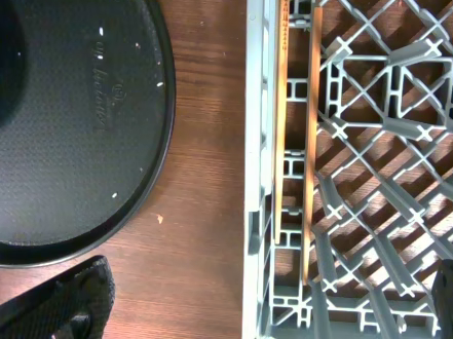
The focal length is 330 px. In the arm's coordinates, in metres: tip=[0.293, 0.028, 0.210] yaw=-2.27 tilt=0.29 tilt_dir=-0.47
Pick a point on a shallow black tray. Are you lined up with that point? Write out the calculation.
Shallow black tray: at (48, 180)
Going straight down, the gripper lands at: (285, 160)
Offset right in the picture ≈ -0.239 m
Offset up in the picture ≈ -0.027 m
Picture right, in the arm's axes = (cos(yaw), sin(yaw)) = (cos(-2.27), sin(-2.27)) = (-0.644, -0.765)
Picture up, in the arm's axes = (-sin(yaw), cos(yaw)) = (0.765, -0.644)
Move = offset right × picture right + offset up × picture up = -0.239 × (-0.644, -0.765) + (-0.027) × (0.765, -0.644) = (0.133, 0.200) m
Target = tip + move = (0.293, 0.028) + (0.133, 0.200) = (0.426, 0.228) m
Length of the move = √(0.133² + 0.200²) = 0.240 m
Lined up (within 0.02 m)? 0.240 ≥ 0.02, so no
